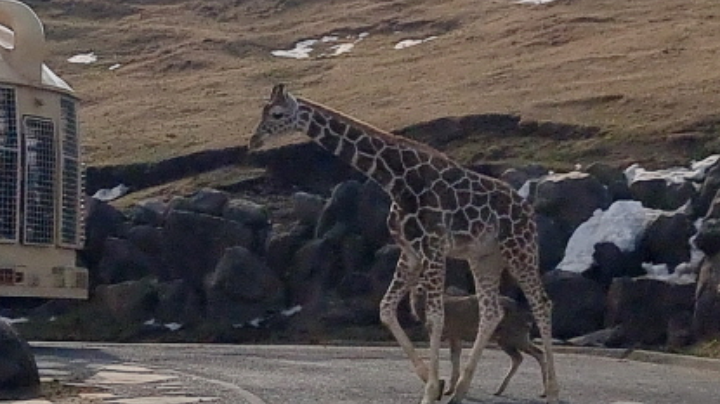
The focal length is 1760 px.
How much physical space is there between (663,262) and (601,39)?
1969 centimetres

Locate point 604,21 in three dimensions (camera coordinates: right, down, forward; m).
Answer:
(6.09, -4.50, 43.90)

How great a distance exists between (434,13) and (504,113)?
19.6m

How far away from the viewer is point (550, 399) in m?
14.3

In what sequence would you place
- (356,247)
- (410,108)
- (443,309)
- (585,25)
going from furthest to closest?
1. (585,25)
2. (410,108)
3. (356,247)
4. (443,309)

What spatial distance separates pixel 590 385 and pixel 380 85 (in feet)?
75.2

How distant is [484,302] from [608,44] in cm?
2587

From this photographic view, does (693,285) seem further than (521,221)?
Yes

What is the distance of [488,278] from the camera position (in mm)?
15125

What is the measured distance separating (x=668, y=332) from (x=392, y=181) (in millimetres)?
7034

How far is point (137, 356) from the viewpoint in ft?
66.4

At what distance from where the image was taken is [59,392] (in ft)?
49.4

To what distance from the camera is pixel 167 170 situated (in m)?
31.8

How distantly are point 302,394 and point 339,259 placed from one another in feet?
31.8

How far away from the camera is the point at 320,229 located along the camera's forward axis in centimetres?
2553

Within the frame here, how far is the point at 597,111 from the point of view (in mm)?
30890

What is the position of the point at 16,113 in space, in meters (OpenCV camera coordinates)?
(-4.14, -1.07, 21.05)

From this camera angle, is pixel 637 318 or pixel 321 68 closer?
pixel 637 318

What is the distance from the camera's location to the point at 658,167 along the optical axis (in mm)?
26423

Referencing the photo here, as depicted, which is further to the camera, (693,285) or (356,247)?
(356,247)

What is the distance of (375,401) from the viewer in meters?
15.0

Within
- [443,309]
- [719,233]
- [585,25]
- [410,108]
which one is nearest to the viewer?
[443,309]

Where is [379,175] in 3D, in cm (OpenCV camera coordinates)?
(16, -22, 1500)
